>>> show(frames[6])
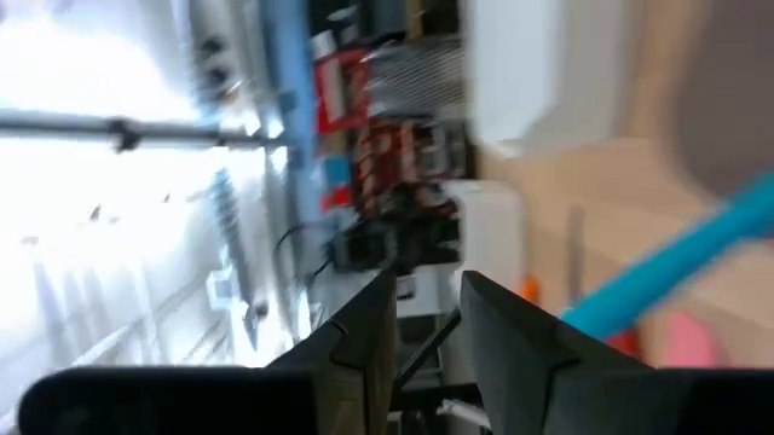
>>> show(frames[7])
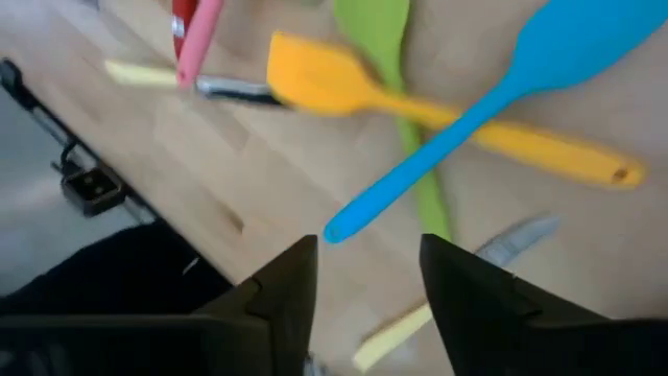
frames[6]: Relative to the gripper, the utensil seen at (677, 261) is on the right.
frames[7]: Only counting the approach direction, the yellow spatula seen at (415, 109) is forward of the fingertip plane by 0.099 meters.
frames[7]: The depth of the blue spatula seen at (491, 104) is 0.167 meters.
